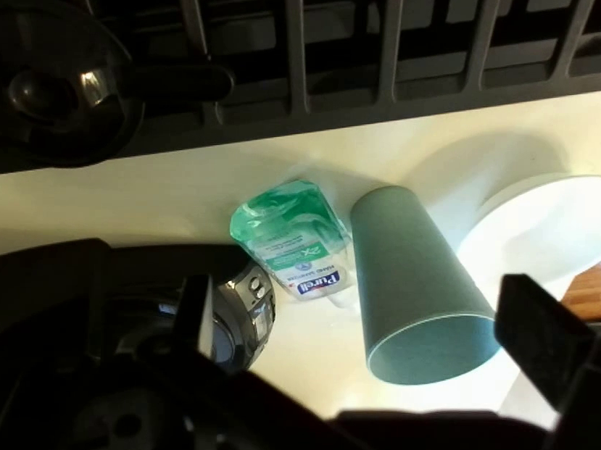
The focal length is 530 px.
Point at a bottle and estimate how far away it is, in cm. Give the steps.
Position in the image: (292, 240)
Opposite edges: (262, 266), (337, 218)
Apparent size = sqrt((337 - 262)**2 + (266 - 218)**2) = 89 px
Real size ~ 6.7 cm
Distance from the camera = focal length * real size / apparent size = 530 * 6.7 / 89 = 39.9 cm
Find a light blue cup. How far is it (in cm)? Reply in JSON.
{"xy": [417, 288], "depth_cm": 32.5}
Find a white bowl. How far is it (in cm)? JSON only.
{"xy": [556, 230], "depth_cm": 44.4}
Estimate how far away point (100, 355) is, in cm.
37.3
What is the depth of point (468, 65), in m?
0.30
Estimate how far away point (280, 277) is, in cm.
41.5
